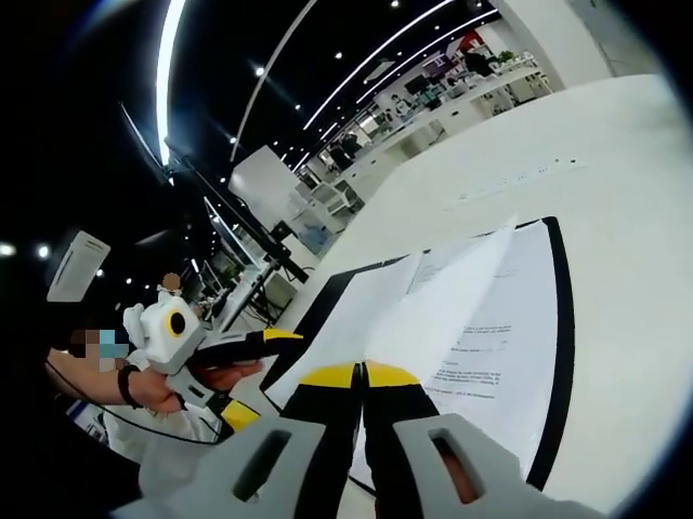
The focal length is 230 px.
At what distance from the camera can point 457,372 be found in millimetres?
165

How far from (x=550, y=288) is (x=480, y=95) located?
2243mm

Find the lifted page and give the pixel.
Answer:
(455, 293)

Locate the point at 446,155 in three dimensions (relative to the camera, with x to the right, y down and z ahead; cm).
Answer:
(30.8, -36.7, 66.3)

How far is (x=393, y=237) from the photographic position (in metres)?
0.481

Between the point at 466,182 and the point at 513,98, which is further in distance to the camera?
the point at 513,98

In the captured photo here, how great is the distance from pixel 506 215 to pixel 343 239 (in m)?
0.539

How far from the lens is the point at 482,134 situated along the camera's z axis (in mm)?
574

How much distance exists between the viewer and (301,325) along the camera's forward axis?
47.8cm

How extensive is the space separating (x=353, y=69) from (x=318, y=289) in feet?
17.551

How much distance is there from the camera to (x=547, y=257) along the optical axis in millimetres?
170

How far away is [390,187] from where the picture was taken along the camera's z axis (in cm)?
84.4

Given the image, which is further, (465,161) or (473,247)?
(465,161)

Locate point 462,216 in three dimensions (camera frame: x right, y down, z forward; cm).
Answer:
(18.0, -7.9, 34.6)

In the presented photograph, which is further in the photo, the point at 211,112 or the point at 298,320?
the point at 211,112

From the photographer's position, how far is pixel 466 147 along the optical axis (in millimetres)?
592

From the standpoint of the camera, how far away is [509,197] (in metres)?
0.286

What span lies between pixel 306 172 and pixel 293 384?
17.858 feet
